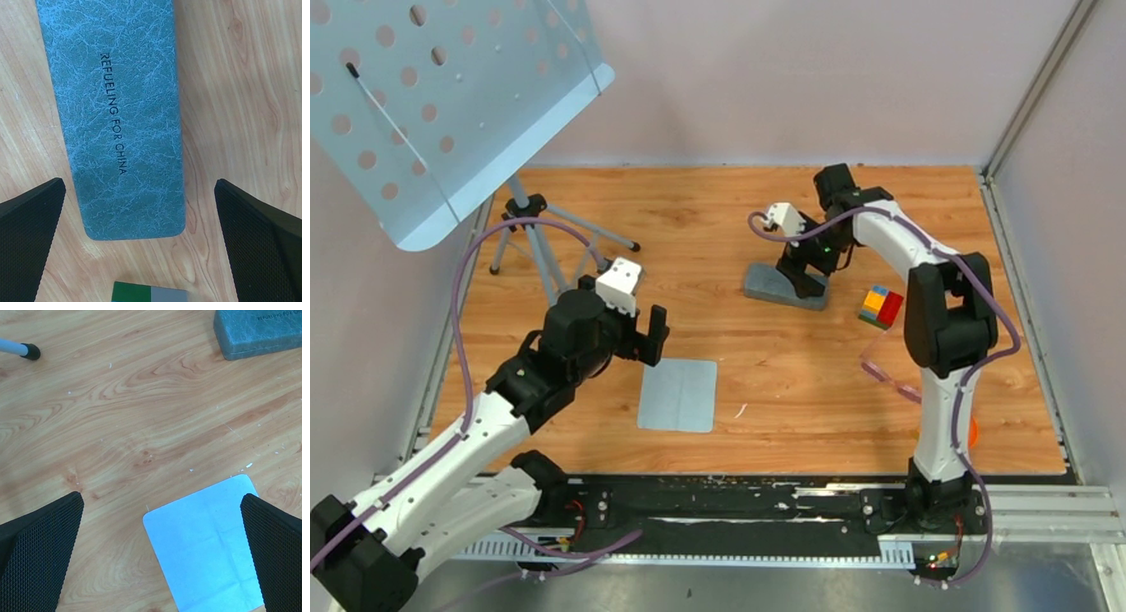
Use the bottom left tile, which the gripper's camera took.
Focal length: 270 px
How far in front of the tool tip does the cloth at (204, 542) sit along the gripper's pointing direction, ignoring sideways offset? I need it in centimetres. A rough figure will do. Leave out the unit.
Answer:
5
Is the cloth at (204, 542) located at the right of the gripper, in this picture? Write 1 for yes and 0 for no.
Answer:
1
